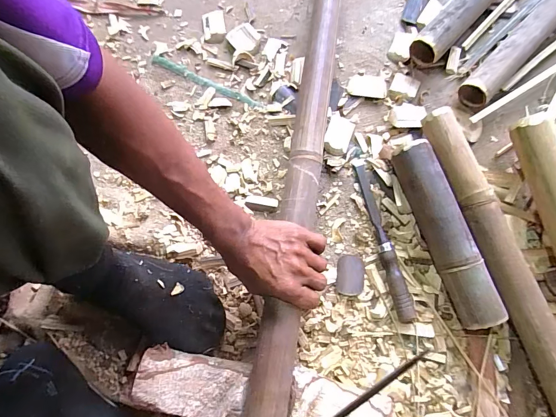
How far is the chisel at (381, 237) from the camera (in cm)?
49.8
